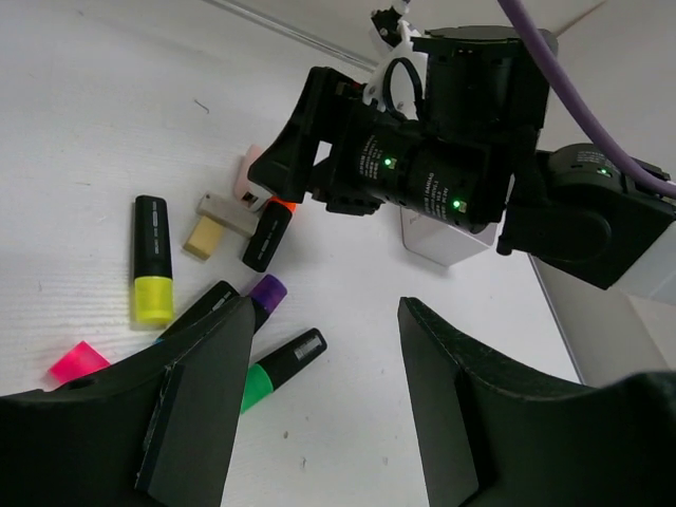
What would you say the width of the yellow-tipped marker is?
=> 2.6 cm wide.
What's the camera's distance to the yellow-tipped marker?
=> That's 30.5 cm.
